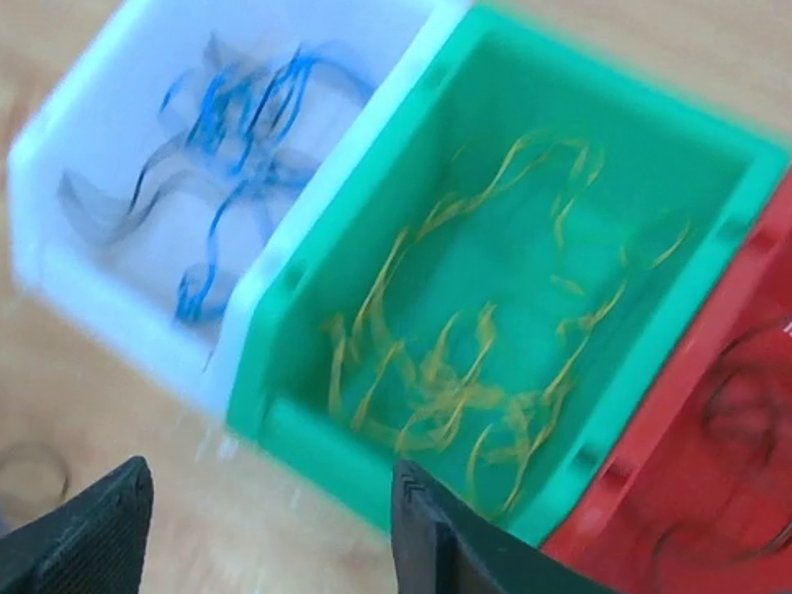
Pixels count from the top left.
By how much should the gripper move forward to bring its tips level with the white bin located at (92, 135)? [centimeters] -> 18.3
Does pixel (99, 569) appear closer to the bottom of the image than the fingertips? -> yes
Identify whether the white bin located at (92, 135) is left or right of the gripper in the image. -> left
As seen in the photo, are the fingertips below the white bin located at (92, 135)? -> yes
